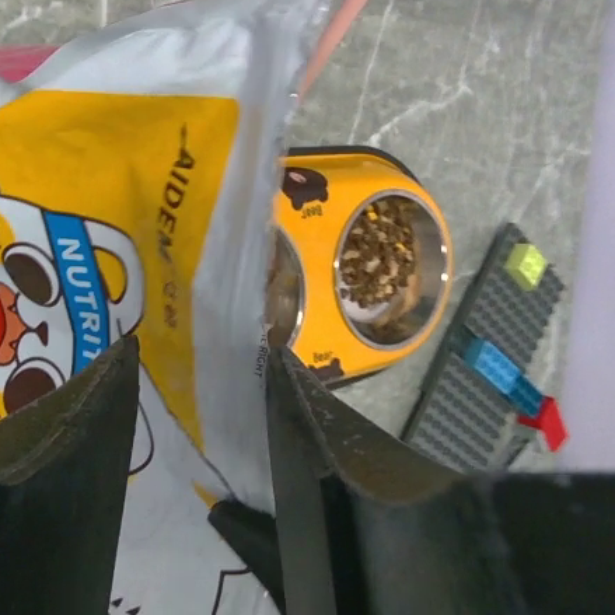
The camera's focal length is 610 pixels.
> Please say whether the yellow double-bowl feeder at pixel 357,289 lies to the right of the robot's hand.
yep
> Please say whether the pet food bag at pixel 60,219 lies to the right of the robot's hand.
nope
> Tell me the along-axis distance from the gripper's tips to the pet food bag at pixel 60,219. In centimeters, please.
5.6
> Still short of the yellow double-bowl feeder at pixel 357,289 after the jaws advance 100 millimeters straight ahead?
yep
